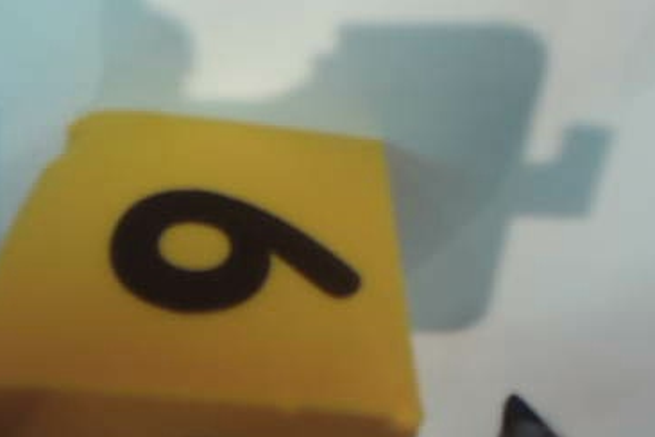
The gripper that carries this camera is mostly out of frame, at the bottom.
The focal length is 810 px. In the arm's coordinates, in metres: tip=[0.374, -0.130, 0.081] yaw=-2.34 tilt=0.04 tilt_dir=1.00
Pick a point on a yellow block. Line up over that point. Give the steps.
Yellow block: at (190, 296)
Where the gripper would land: (211, 424)
Error right in the image ≈ -0.003 m
Error up in the image ≈ 0.014 m
Image right, in the arm's axes = (cos(yaw), sin(yaw)) = (cos(-2.34), sin(-2.34)) = (-0.696, -0.718)
Image up, in the arm's axes = (-sin(yaw), cos(yaw)) = (0.718, -0.696)
Move = error right × image right + error up × image up = -0.003 × (-0.696, -0.718) + 0.014 × (0.718, -0.696) = (0.012, -0.008) m
Target = tip + move = (0.374, -0.130) + (0.012, -0.008) = (0.386, -0.138) m
Length of the move = √(0.012² + (-0.008)²) = 0.014 m
Lined up already (within 0.02 m)? 0.014 < 0.02, so yes
